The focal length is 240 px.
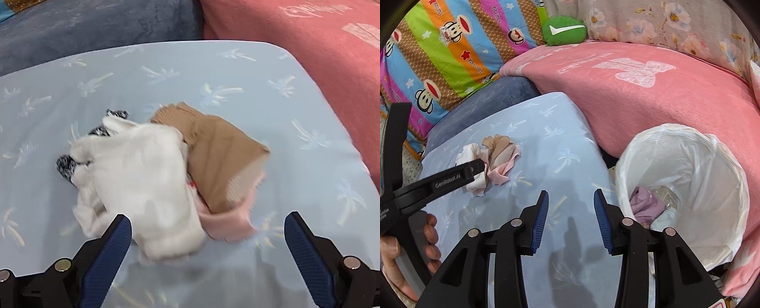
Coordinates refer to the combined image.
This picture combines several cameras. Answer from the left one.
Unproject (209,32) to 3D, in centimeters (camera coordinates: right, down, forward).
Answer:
(5.0, -34.1, 59.9)

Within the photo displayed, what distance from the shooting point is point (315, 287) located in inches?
2.81

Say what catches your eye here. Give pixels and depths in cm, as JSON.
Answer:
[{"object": "pale-blue palm-print bench", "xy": [10, 116], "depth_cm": 26.1}]

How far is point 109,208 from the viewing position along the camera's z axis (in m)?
0.15

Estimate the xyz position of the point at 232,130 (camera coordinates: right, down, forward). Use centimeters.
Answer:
(3.7, -2.1, 20.8)

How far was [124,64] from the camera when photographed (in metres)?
0.31

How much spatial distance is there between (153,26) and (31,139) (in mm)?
450

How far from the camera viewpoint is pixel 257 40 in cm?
43.8

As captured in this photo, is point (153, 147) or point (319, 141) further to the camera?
point (319, 141)

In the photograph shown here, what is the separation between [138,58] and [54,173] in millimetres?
201

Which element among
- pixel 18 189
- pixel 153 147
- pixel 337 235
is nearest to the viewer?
pixel 153 147

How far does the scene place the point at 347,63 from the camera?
0.29 metres

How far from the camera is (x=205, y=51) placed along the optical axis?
0.33m

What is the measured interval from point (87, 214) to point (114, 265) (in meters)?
0.07

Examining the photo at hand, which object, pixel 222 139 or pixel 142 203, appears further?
pixel 222 139

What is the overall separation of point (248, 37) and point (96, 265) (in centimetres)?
50.8

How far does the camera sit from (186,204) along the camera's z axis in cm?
16.1

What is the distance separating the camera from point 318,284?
2.73 inches
